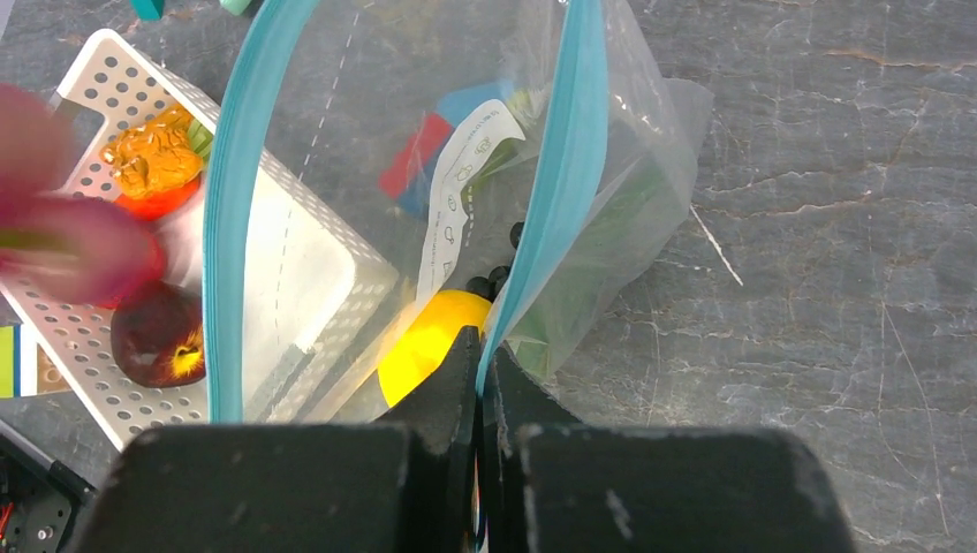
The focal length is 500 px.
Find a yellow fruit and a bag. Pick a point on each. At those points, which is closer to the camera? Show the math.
Yellow fruit: pixel (456, 310), depth ≈ 25.8 cm
Bag: pixel (459, 118), depth ≈ 36.3 cm
Comparison: 25.8 < 36.3
Answer: yellow fruit
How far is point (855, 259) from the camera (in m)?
0.289
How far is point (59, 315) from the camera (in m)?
0.382
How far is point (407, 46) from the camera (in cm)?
38.3
